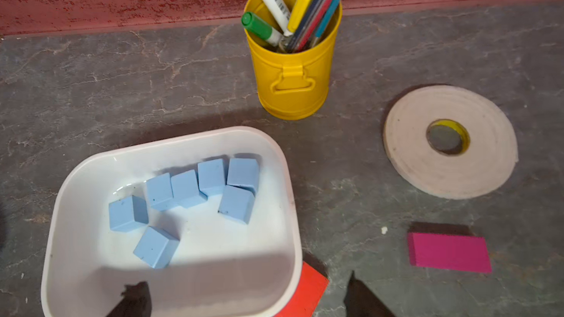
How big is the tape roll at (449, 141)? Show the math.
Actual size ≈ 12.5 cm
Edges: (425, 192), (475, 93)
Size in the image = √((475 - 425)² + (192 - 93)²) = 111 px
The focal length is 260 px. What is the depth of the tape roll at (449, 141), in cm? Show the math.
Distance from the camera = focal length · actual size / size in the image = 260 · 12.5 / 111 = 29.3 cm
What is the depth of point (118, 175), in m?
0.308
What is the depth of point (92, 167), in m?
0.287
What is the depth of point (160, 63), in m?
0.403
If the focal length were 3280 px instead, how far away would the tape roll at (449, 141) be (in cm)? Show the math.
Distance from the camera = focal length · actual size / size in the image = 3280 · 12.5 / 111 = 369.4 cm
